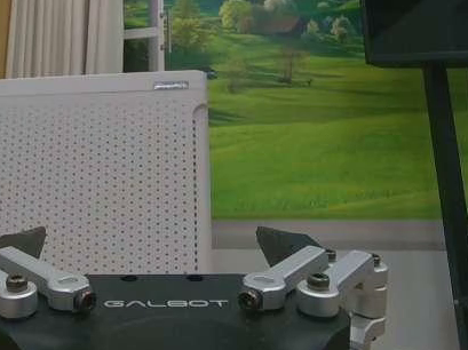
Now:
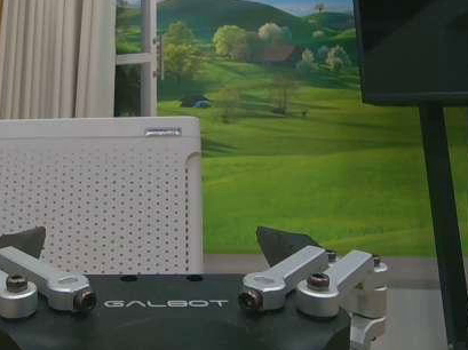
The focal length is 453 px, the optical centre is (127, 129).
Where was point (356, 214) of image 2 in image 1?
[362, 179]
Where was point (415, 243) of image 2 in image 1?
[422, 205]
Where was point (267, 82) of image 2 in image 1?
[272, 53]
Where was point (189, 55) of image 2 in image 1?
[196, 28]
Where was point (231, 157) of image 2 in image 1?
[238, 126]
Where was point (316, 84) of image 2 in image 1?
[321, 53]
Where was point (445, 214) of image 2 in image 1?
[450, 173]
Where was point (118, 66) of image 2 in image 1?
[126, 40]
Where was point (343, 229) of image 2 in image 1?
[349, 193]
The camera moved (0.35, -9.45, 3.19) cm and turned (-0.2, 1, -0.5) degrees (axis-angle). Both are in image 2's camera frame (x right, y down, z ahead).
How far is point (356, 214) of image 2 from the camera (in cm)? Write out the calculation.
Match in image 1: (362, 179)
Lens distortion: small
Corrected for the turn = (362, 179) rotated by (0.2, -1, 0.5) degrees = (352, 179)
Disparity in y = 179 - 214 = -35 px
Pixels from centre = 179 - 129 = 50 px
Depth = (focal length · move down - pixels from centre · move ahead) / disparity = (453 · (-9.45) - 50 · 3.19) / (-35) = (-4280.85 - 159.5) / (-35) = -4440.35 / (-35) = 126.9 cm
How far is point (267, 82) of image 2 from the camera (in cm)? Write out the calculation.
Match in image 1: (272, 53)
Lens distortion: small
Corrected for the turn = (272, 53) rotated by (0.2, -1, 0.5) degrees = (264, 53)
Disparity in y = 53 - 82 = -29 px
Pixels from centre = 53 - 129 = -76 px
Depth = (focal length · move down - pixels from centre · move ahead) / disparity = (453 · (-9.45) - (-76) · 3.19) / (-29) = (-4280.85 - (-242.44)) / (-29) = -4038.41 / (-29) = 139.3 cm
